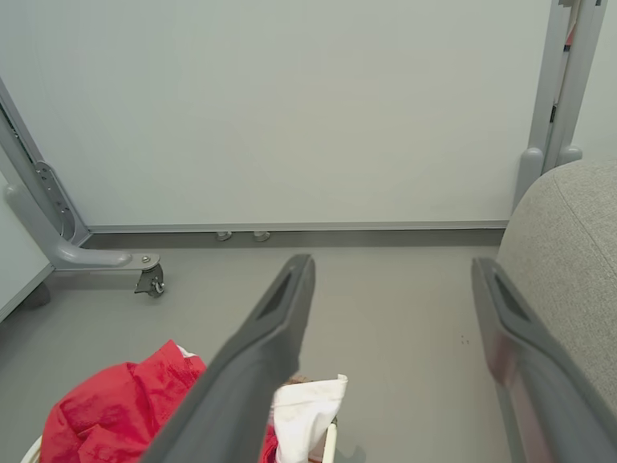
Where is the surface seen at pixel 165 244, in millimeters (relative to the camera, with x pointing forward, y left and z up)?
(1052, 348, -33)

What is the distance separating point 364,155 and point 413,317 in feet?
1.07

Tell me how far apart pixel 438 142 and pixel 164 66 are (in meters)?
0.51

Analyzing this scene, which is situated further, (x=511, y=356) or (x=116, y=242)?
(x=116, y=242)

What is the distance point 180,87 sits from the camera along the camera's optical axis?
78.0 centimetres

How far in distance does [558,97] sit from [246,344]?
759 mm

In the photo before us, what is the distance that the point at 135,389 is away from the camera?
0.48m

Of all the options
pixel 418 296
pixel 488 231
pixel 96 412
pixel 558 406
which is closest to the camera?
pixel 558 406

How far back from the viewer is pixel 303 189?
0.84 meters

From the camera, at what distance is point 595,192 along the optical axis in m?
0.35

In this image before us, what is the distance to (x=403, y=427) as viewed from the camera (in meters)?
0.54

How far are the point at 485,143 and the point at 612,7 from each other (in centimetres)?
27.6

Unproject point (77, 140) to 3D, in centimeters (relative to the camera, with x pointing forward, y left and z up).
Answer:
(89.2, 46.0, 18.3)

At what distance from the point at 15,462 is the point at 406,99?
2.767ft

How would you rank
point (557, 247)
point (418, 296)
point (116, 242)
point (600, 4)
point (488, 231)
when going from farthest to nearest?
point (116, 242) → point (488, 231) → point (418, 296) → point (600, 4) → point (557, 247)

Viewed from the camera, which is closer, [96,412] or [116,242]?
[96,412]

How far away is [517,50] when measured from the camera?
2.004 ft

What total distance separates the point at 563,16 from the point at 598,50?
8.3 centimetres

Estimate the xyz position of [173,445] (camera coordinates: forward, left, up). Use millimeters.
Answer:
(63, 21, -34)

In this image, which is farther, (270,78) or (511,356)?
(270,78)

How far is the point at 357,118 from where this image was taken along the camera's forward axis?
28.91 inches

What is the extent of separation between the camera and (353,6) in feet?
2.10

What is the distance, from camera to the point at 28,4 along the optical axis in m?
0.76
